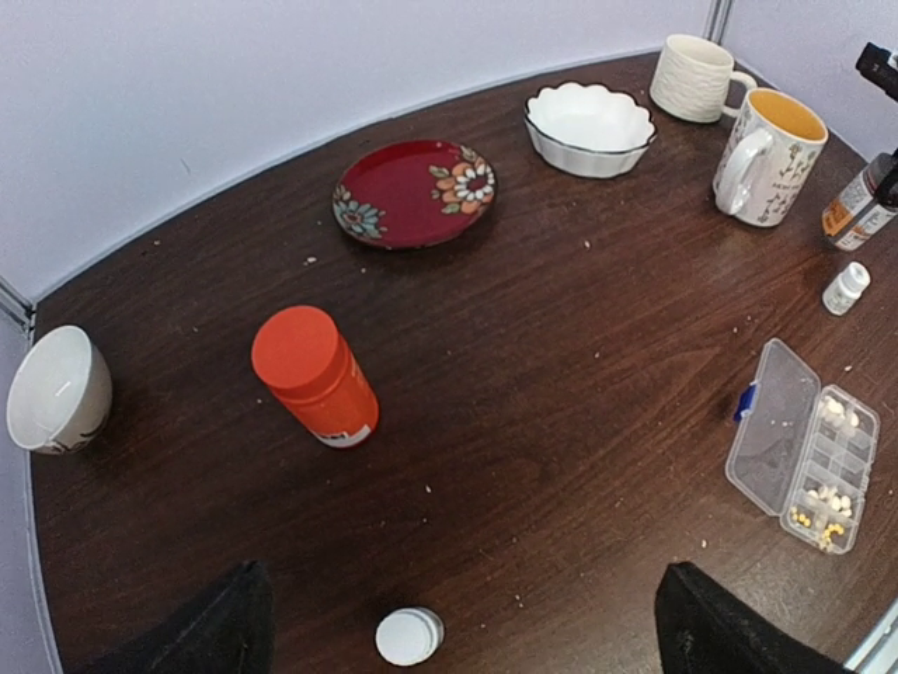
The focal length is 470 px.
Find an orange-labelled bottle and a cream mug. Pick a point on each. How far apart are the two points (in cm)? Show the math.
Orange-labelled bottle: at (303, 361), depth ≈ 24.2 cm
Cream mug: at (778, 139), depth ≈ 31.9 cm
Offset in the image plane ≈ 40.5 cm
Depth offset = 31.9 - 24.2 = 7.7 cm
Total distance = √(offset in the image plane² + depth offset²) = √(40.5² + 7.7²) = 41.2 cm
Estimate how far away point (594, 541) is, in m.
0.286
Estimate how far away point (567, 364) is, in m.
0.351
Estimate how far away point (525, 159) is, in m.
0.471
